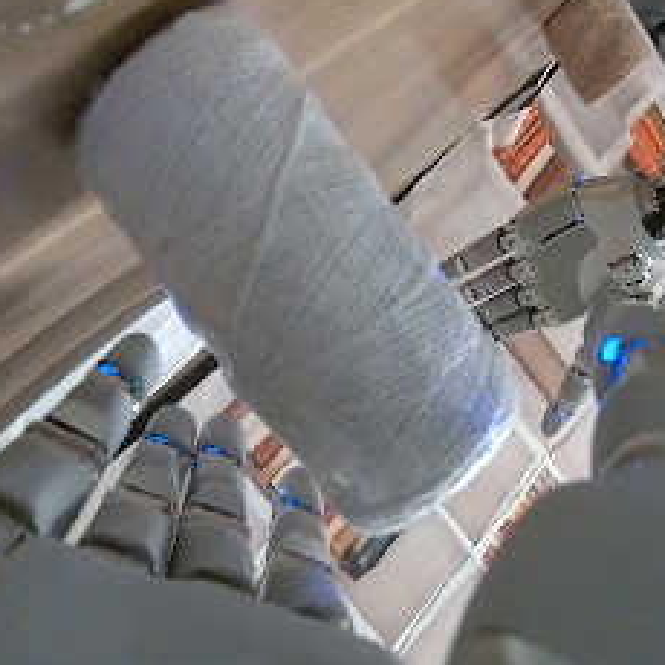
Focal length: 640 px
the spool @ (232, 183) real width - 4cm
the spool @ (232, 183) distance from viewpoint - 12cm
